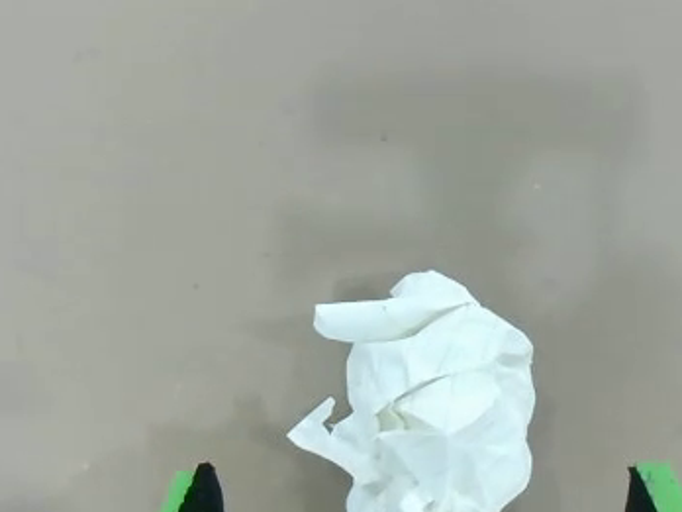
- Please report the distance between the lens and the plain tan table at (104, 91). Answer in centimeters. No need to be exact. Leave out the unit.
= 18
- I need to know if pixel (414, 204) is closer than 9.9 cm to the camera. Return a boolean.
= false
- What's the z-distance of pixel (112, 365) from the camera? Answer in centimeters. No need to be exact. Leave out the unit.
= 18
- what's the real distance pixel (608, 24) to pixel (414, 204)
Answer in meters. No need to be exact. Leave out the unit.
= 0.07
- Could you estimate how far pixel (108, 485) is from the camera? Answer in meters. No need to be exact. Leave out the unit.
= 0.19
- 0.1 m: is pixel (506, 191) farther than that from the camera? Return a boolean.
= true
